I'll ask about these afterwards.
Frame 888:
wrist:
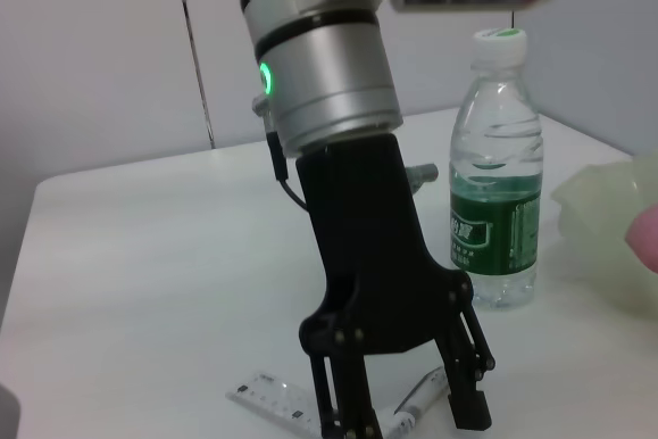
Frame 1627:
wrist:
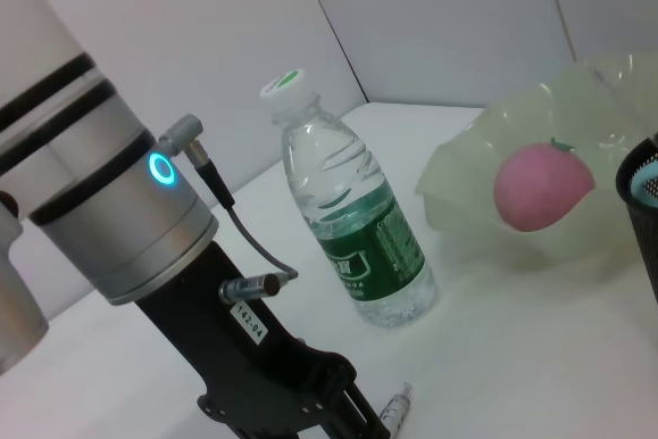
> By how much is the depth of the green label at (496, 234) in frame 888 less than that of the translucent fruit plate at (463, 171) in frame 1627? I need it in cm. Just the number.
8.8
